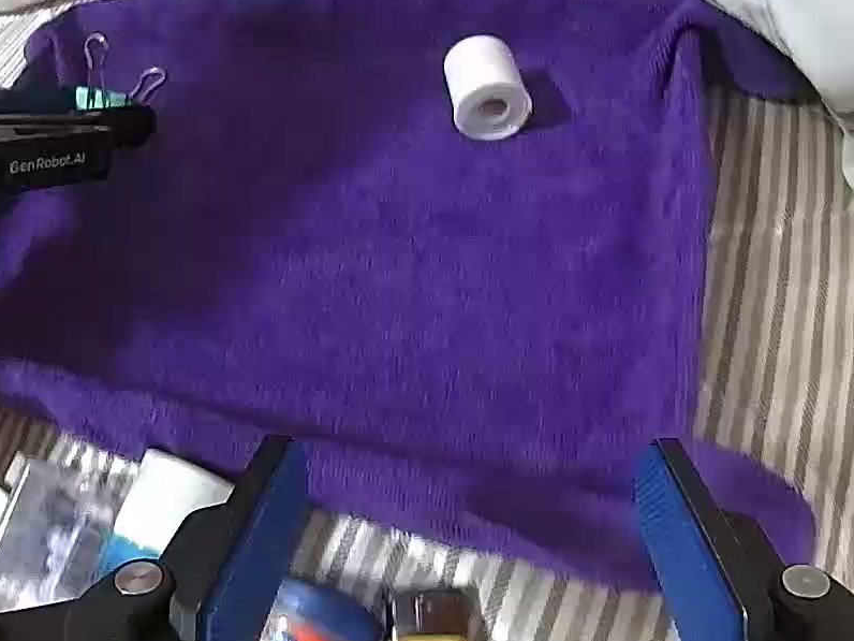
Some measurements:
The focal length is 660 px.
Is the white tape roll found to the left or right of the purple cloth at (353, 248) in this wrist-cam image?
right

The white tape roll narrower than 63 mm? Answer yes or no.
yes

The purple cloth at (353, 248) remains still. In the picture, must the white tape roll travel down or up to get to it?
down

